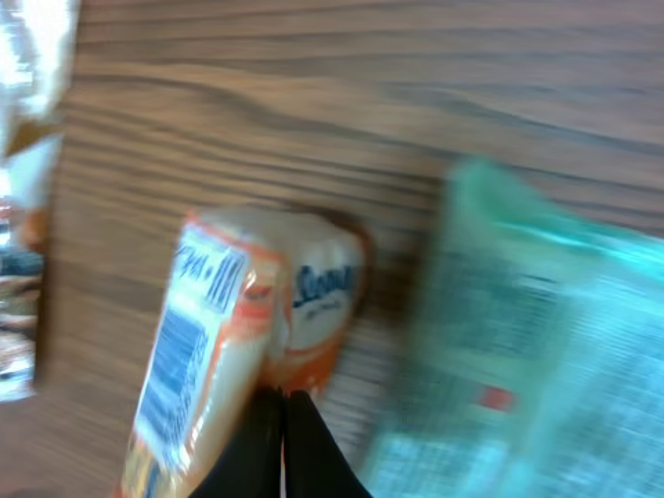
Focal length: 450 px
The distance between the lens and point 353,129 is 12.6 cm.
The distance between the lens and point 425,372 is 10.6 cm.
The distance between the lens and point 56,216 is 15.3 cm.
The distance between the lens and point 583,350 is 9.5 cm.
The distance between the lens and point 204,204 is 13.9 cm.
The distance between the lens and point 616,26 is 11.1 cm.
